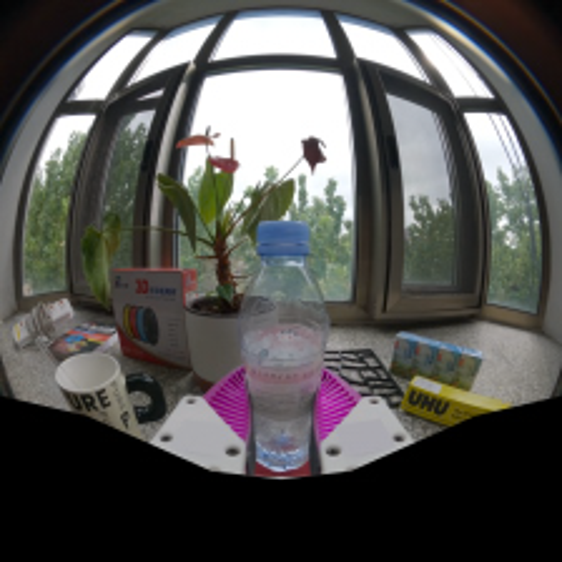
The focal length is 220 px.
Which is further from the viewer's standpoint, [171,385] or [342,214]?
[342,214]

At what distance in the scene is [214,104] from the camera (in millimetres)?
651

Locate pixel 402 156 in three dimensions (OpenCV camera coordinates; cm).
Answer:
(45.2, -46.0, 62.6)

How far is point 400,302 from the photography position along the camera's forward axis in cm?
63.1

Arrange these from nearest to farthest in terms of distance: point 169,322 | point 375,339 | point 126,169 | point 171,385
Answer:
1. point 171,385
2. point 169,322
3. point 375,339
4. point 126,169

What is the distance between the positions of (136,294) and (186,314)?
0.528 feet

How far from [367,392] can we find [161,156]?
2.917 feet

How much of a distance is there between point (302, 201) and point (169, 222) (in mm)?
477

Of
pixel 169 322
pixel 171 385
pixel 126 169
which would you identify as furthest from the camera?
pixel 126 169

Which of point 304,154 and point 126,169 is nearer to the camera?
point 304,154

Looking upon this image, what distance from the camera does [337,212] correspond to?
0.706m

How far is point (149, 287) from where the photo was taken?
38.2 cm

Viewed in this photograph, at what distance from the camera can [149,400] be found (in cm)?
28.2

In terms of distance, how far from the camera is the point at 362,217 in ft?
2.223

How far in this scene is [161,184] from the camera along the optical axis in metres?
0.294

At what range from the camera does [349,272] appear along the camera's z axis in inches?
28.97

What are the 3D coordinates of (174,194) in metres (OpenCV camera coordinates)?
(-0.177, -0.142, 0.313)

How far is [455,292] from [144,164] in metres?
1.295

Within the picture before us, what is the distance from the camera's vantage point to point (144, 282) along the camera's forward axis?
0.382 metres

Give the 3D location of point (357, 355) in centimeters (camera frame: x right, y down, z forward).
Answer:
(18.6, 18.3, 49.4)

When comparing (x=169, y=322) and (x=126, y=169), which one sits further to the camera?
(x=126, y=169)

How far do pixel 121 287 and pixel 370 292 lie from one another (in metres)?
0.722

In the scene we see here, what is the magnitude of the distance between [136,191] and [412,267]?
101.3 cm
